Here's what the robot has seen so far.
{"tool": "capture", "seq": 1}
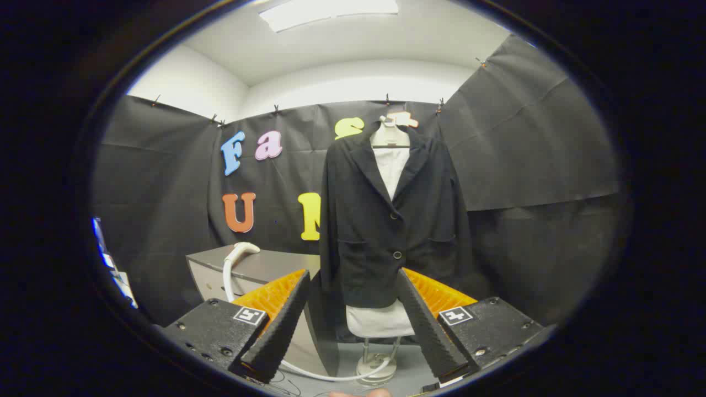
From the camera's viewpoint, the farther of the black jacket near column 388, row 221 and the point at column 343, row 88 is the point at column 343, row 88.
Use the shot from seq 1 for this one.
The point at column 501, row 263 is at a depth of fifty centimetres.
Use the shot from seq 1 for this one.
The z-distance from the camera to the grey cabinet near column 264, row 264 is fifty-one centimetres.
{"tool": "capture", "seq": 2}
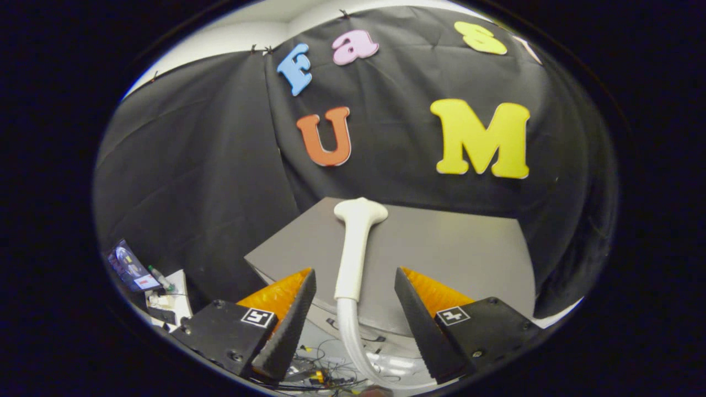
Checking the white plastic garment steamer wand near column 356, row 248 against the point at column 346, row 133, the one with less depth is the white plastic garment steamer wand near column 356, row 248.
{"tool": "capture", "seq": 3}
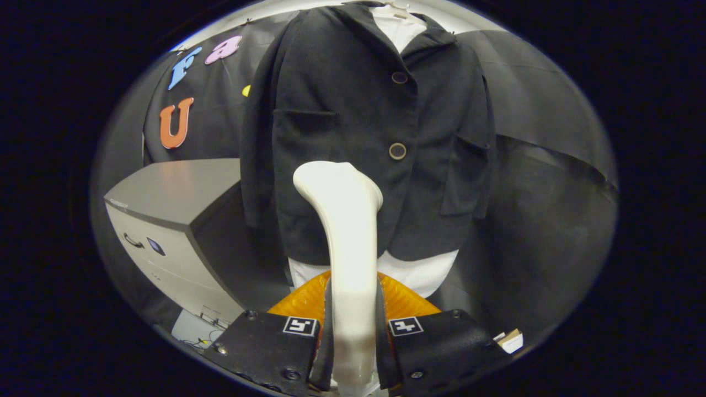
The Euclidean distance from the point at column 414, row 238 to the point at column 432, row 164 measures thirteen centimetres.
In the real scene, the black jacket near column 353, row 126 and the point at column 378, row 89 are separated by seven centimetres, point to point.
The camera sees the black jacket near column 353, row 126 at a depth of nineteen centimetres.
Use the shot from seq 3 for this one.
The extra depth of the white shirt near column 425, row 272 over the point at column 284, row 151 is ten centimetres.
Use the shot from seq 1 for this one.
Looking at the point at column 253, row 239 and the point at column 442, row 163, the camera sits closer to the point at column 442, row 163.
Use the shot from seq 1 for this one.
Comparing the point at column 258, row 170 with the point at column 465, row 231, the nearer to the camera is the point at column 465, row 231.
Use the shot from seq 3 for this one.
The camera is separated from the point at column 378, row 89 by eighteen centimetres.
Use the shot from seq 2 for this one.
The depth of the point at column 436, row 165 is fifty-nine centimetres.
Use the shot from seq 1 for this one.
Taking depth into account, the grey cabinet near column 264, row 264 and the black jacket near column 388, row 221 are forty-four centimetres apart.
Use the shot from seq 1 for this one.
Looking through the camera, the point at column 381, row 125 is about fifty-six centimetres away.
